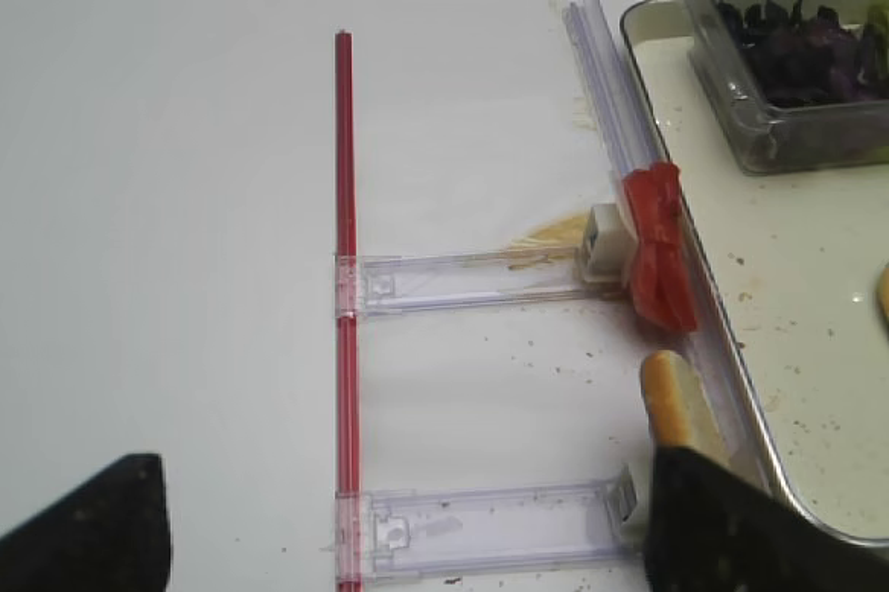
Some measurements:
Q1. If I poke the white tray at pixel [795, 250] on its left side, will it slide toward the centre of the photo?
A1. No.

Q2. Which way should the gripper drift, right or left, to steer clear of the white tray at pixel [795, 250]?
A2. Left.

